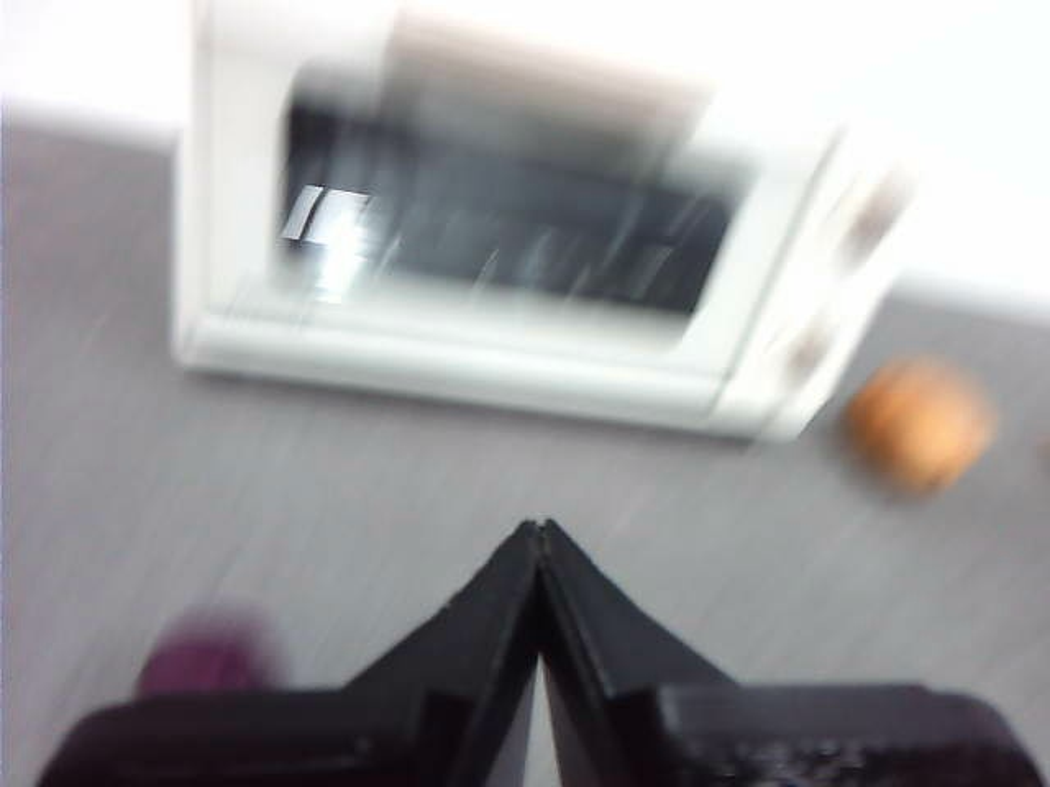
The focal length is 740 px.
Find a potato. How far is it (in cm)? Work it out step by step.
Pixel: (922, 425)
Edge pixels: (871, 375), (966, 470)
Size in the image = sqrt((966 - 871)^2 + (470 - 375)^2) = 134 px
Real size ≈ 8.6 cm
Depth = focal length * real size / size in the image = 740 * 8.6 / 134 = 47.5 cm
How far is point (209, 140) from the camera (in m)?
0.324
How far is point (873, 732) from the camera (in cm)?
5.3
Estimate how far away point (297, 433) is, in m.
0.388
